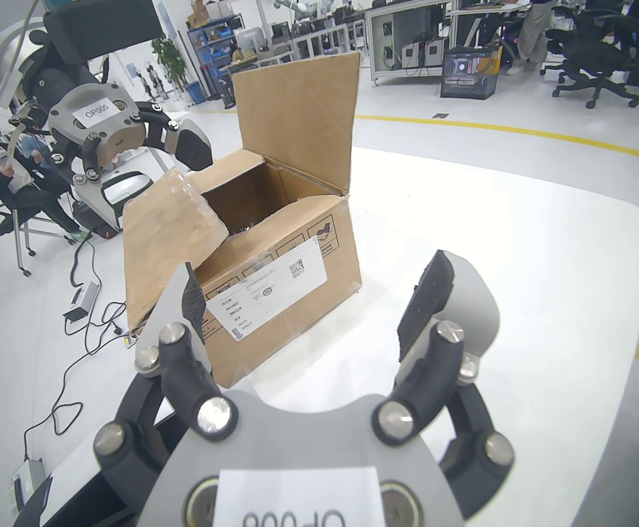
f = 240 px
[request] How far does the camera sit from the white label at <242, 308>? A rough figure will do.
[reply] 25cm.
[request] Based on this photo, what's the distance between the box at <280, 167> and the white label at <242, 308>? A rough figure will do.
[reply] 21cm.
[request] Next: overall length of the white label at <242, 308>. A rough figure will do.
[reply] 13cm.
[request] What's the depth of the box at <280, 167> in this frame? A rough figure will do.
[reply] 35cm.
